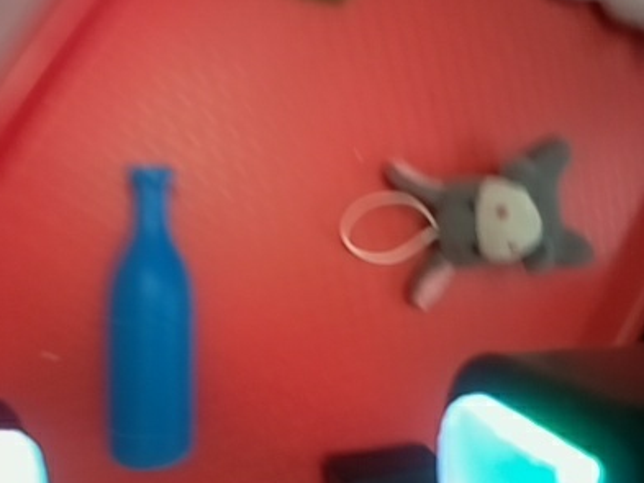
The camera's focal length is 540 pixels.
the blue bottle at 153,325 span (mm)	108
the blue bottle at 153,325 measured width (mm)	30
